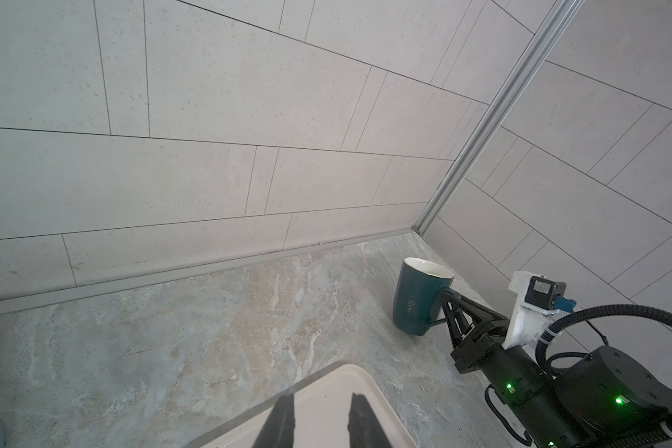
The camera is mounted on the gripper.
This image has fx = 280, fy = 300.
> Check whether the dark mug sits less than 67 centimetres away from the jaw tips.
yes
